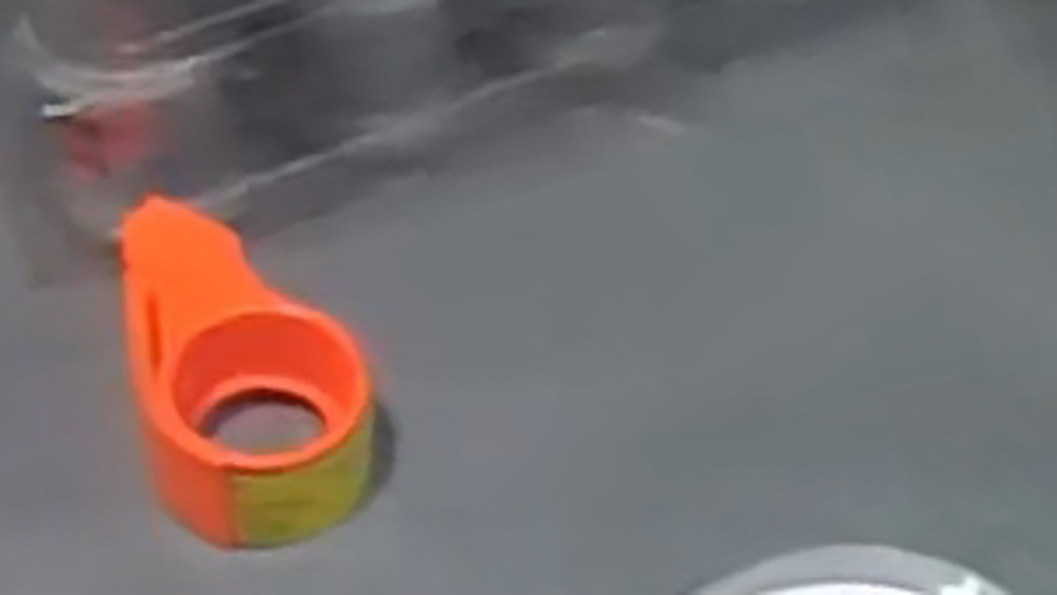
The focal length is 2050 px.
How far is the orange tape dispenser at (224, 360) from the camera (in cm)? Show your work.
Opposite edges: (180, 201), (259, 547)
Real size: about 14.3 cm
Size in pixels = sqrt((259 - 180)^2 + (547 - 201)^2) = 355 px
Distance from the camera = focal length * real size / size in pixels = 2050 * 14.3 / 355 = 82.6 cm
